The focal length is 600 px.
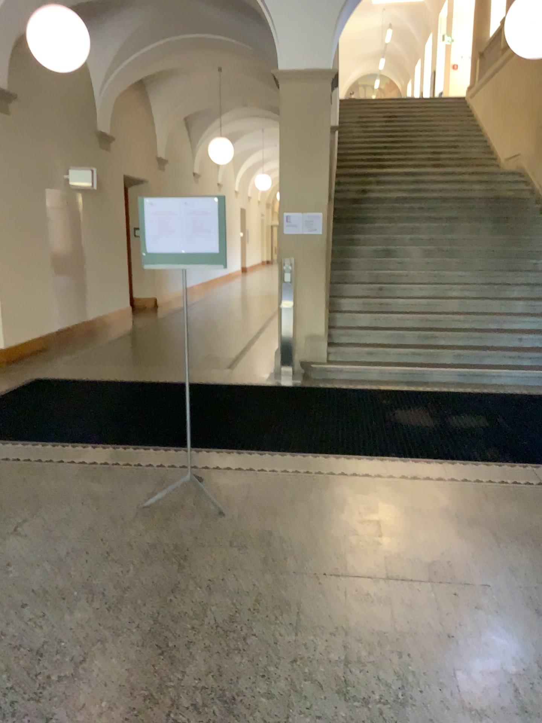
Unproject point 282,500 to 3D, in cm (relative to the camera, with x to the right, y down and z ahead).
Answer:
(8, 89, 366)

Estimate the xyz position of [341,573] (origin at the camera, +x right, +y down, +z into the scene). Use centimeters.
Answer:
(34, 104, 287)

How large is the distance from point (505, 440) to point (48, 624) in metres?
3.45

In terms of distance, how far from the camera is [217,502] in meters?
3.61

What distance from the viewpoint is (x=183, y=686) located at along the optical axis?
7.09 feet

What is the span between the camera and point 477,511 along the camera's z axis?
349 centimetres

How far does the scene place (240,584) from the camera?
277cm

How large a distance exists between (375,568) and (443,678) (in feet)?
2.41

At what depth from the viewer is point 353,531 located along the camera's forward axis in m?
3.28

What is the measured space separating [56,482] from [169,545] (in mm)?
1157

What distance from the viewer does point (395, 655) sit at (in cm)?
232

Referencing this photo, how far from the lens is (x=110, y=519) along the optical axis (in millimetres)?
3391

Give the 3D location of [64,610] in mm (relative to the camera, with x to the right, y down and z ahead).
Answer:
(-873, 1092, 2574)

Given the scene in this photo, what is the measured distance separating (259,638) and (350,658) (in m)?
0.36

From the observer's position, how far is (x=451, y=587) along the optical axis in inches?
108

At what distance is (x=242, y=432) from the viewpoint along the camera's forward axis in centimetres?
473

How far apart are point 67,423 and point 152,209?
2251mm
